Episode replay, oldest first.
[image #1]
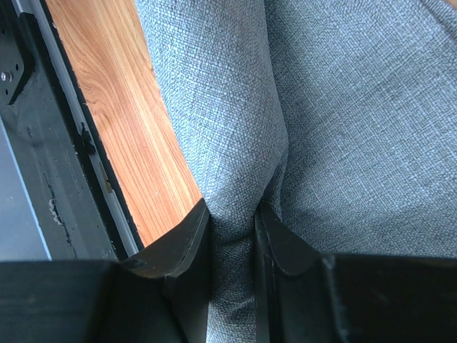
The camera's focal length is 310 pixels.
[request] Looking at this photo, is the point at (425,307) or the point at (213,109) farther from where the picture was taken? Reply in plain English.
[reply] The point at (213,109) is the farther one.
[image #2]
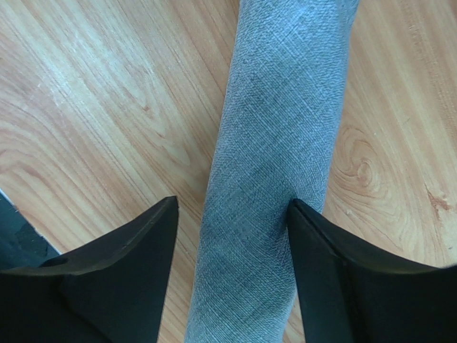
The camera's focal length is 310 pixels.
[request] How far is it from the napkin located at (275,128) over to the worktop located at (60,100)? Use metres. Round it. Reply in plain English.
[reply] ~0.10 m
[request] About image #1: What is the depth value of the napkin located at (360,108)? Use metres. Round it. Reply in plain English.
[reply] Looks like 0.12 m.
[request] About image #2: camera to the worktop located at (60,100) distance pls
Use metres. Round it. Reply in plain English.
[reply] About 0.14 m.
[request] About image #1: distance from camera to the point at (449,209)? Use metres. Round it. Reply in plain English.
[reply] Approximately 0.11 m.
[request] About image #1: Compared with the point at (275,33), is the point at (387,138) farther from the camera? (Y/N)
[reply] N
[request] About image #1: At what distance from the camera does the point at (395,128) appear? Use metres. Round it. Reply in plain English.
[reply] Maybe 0.11 m.
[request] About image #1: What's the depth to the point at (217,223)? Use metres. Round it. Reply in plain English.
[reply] Roughly 0.12 m.
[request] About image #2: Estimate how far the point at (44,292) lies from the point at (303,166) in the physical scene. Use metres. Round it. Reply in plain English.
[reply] Straight line: 0.11 m.
